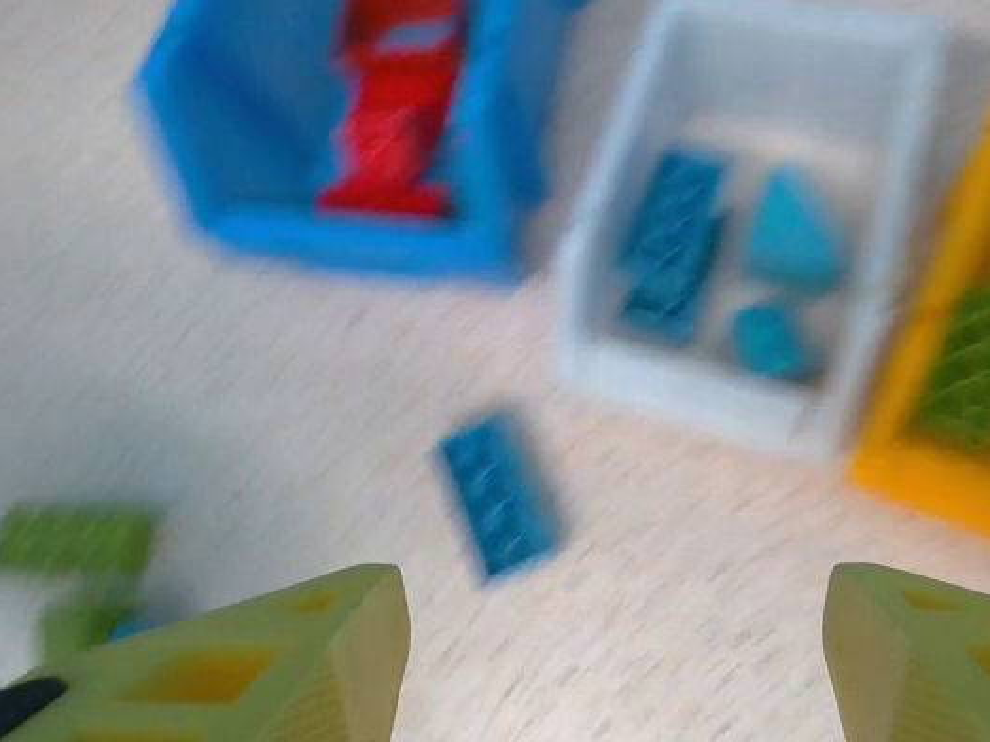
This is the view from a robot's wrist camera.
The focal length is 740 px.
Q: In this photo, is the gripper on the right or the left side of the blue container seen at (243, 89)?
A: right
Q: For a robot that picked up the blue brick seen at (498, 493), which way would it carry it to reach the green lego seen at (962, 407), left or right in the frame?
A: right
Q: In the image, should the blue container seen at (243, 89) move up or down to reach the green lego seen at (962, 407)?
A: down
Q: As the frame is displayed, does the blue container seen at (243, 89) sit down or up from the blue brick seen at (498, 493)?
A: up
